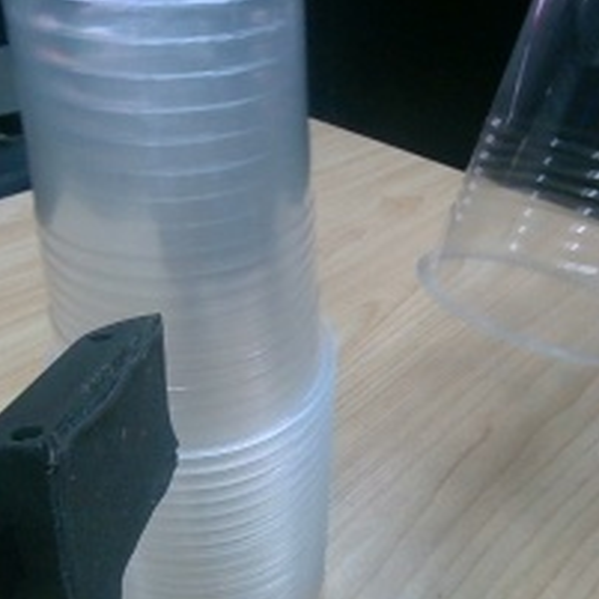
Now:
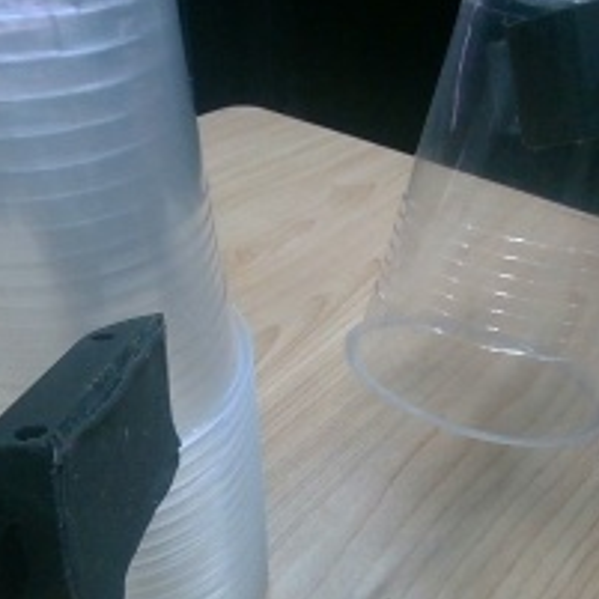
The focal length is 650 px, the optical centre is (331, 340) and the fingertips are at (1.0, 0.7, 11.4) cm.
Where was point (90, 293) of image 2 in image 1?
[202, 288]
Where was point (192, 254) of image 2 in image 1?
[295, 257]
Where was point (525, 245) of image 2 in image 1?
[580, 253]
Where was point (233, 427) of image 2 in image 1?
[310, 426]
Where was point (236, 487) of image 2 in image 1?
[307, 483]
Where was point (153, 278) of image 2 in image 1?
[261, 277]
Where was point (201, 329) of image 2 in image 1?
[295, 329]
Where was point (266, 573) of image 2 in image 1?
[323, 564]
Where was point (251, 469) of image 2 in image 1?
[324, 466]
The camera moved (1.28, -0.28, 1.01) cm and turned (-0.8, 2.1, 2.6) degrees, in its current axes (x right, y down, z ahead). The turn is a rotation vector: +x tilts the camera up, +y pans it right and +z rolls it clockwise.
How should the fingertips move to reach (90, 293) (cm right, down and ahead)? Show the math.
Same point in image 1: (202, 288)
Lens distortion: small
Corrected for the turn = (202, 288) rotated by (0.8, -2.1, -2.6) degrees = (174, 285)
Parallax in x = 174 − 90 = 84 px
Pixels from centre = 174 − 331 = -157 px
Depth = (focal length × move right − pixels from centre × move ahead) / parallax = (650 × 1.28 − (-157) × 1.01) / 84 = (832 − (-158.57)) / 84 = 990.57 / 84 = 11.8 cm
Right of the camera = (x − centre x) × depth / focal length = (90 − 331) × 11.8 / 650 = -4.4 cm
Down from the camera = (y − centre y) × depth / focal length = (293 − 340) × 11.8 / 650 = -0.9 cm
Offset = (right, down, depth) − fingertips = (-4.4, -0.9, 11.8) − (1.0, 0.7, 11.4) = (-5.4, -1.6, 0.4) cm
Between the fingers? no
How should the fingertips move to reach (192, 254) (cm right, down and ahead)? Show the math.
Same point in image 1: (295, 257)
Lens distortion: small
Corrected for the turn = (295, 257) rotated by (0.8, -2.1, -2.6) degrees = (267, 250)
Parallax in x = 267 − 192 = 75 px
Pixels from centre = 267 − 331 = -64 px
Depth = (focal length × move right − pixels from centre × move ahead) / parallax = (650 × 1.28 − (-64) × 1.01) / 75 = (832 − (-64.64)) / 75 = 896.64 / 75 = 12.0 cm
Right of the camera = (x − centre x) × depth / focal length = (192 − 331) × 12.0 / 650 = -2.6 cm
Down from the camera = (y − centre y) × depth / focal length = (254 − 340) × 12.0 / 650 = -1.6 cm
Offset = (right, down, depth) − fingertips = (-2.6, -1.6, 12.0) − (1.0, 0.7, 11.4) = (-3.6, -2.3, 0.6) cm
Between the fingers? no
